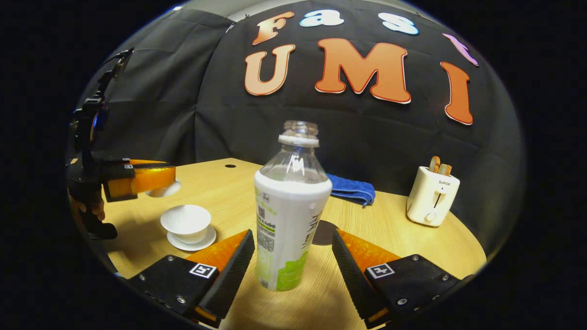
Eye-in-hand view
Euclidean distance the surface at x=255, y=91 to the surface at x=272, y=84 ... 9.5 cm
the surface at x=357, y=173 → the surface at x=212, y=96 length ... 90.7 cm
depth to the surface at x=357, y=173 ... 57.7 cm
